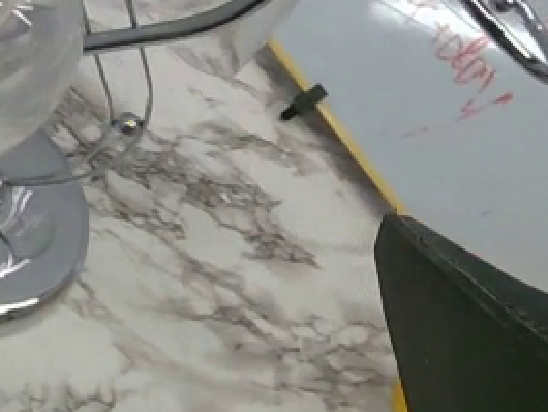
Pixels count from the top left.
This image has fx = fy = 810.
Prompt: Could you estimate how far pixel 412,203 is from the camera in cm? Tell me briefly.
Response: Estimated at 68.6 centimeters.

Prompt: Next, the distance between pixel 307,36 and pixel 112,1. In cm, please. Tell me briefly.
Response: Estimated: 16.9 centimeters.

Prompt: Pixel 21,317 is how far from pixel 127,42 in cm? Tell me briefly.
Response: Just about 17.8 centimeters.

